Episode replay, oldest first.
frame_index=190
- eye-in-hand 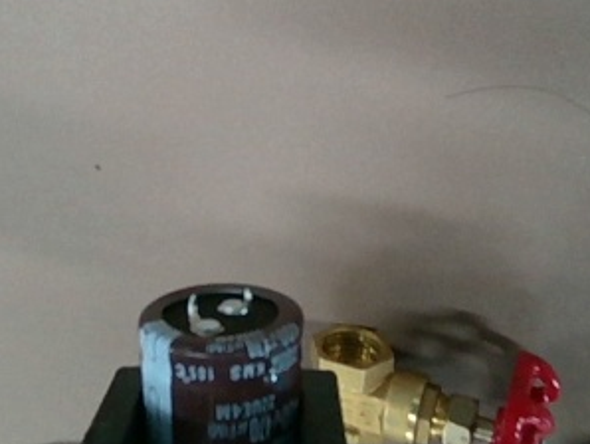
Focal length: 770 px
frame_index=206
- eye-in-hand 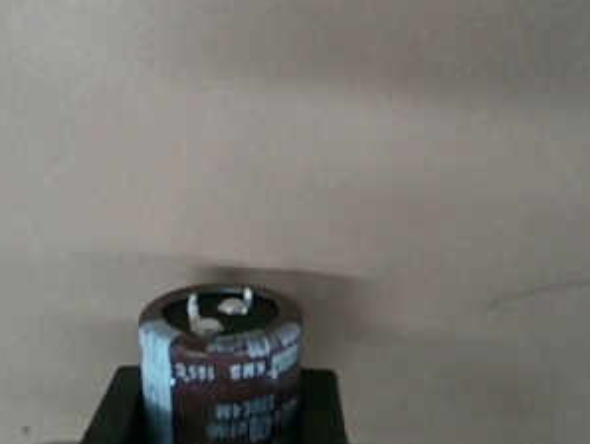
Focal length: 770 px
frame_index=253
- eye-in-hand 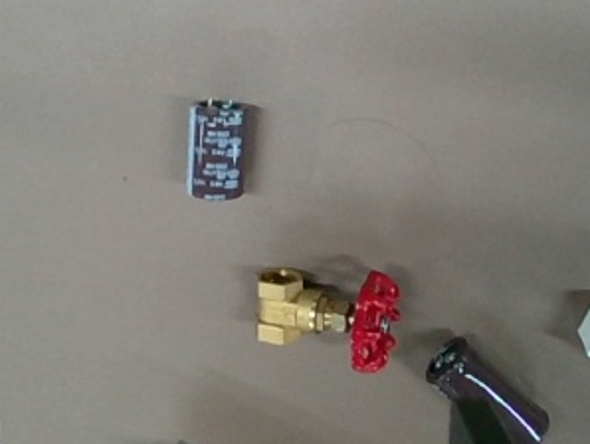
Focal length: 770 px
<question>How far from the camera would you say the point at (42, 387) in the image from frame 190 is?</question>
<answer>28.0 centimeters</answer>
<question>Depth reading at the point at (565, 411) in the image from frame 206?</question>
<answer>17.1 centimeters</answer>
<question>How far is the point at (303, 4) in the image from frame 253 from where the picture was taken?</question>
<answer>37.6 centimeters</answer>
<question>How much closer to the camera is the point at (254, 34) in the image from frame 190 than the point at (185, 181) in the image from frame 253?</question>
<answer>18.9 centimeters</answer>
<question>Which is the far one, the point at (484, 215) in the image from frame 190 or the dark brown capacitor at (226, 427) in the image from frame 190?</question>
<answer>The point at (484, 215) in the image from frame 190</answer>
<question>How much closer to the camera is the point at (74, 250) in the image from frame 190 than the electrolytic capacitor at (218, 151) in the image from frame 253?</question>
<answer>12.0 centimeters</answer>
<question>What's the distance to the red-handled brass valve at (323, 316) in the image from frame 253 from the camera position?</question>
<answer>39.9 centimeters</answer>
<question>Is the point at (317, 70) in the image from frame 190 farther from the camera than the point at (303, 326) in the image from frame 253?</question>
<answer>No</answer>
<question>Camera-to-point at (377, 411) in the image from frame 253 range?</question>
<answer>44.1 centimeters</answer>
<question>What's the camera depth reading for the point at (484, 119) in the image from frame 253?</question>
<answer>38.5 centimeters</answer>
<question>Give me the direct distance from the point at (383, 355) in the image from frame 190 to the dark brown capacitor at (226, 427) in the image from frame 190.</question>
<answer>11.5 centimeters</answer>
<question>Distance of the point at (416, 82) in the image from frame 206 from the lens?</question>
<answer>15.0 centimeters</answer>
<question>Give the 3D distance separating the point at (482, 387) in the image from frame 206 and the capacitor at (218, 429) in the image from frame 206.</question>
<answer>6.4 centimeters</answer>
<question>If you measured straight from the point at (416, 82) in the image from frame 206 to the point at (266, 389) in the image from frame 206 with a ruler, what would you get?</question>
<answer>6.5 centimeters</answer>
